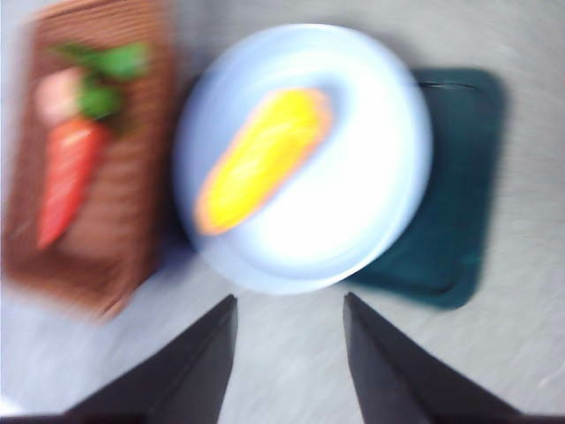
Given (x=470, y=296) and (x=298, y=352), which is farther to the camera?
(x=298, y=352)

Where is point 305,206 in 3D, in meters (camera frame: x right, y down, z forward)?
(0.012, -0.004, 0.309)

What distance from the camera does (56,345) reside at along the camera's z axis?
43.5 cm

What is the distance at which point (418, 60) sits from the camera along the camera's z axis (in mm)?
288

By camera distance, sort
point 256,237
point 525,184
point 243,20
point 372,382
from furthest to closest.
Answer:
point 243,20, point 256,237, point 525,184, point 372,382

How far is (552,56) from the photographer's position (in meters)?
0.251

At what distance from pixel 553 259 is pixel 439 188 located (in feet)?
0.257

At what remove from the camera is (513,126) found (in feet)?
0.843

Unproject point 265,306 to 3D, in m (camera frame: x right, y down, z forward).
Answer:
(-0.020, 0.079, 0.326)

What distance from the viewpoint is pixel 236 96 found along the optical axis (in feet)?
1.096

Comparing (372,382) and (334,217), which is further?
(334,217)

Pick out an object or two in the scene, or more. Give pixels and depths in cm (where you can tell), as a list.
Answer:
- corn (263,158): 28.1 cm
- plate (379,202): 28.0 cm
- basket (124,255)

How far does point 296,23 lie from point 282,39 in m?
0.044

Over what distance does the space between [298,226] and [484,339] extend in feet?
0.481

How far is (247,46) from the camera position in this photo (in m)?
0.313

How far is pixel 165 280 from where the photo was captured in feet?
1.232

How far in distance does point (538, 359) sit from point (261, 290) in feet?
0.642

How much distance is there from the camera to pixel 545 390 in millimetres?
237
